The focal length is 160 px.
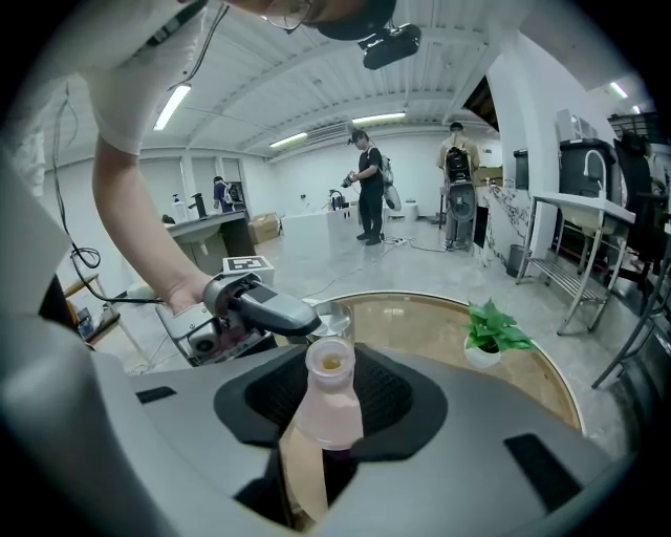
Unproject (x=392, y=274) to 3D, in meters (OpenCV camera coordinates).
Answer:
(0.578, 0.074, 1.459)

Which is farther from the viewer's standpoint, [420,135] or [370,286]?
[420,135]

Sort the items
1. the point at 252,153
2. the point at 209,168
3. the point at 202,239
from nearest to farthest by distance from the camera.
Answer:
the point at 202,239
the point at 209,168
the point at 252,153

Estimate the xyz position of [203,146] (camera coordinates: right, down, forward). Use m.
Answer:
(-3.271, -3.069, 2.774)

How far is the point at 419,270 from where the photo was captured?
1.458 metres

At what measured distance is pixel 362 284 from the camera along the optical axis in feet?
4.438

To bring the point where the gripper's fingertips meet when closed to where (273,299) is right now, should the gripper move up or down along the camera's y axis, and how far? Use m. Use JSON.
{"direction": "up", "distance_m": 0.024}

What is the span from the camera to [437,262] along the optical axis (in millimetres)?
1554

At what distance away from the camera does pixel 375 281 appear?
4.513ft

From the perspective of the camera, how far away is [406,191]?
14.013 feet

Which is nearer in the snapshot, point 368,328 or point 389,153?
point 368,328

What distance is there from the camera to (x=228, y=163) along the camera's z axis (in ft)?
12.595

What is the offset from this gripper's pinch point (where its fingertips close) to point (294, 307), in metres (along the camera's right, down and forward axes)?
(-0.024, -0.020, 0.016)

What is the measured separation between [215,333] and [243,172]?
5.780 meters

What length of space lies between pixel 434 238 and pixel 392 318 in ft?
8.656

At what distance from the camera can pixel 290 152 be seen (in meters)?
4.575

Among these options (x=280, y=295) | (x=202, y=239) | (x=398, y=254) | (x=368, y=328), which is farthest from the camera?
(x=398, y=254)

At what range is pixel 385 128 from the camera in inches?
136.80

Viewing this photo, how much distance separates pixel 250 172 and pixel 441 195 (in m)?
5.505

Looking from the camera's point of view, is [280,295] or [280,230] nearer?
[280,295]

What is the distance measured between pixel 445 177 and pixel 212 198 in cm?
518.5

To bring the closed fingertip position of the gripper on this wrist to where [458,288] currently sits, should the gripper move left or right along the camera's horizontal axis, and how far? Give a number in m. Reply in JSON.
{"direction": "right", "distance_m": 1.022}

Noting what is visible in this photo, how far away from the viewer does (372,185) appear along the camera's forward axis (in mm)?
2097

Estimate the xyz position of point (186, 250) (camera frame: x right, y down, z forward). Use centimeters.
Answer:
(-117.8, -13.2, 100.6)

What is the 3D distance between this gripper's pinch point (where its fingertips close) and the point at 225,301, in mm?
114

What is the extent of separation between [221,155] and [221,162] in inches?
8.30

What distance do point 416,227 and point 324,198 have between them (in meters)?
3.209
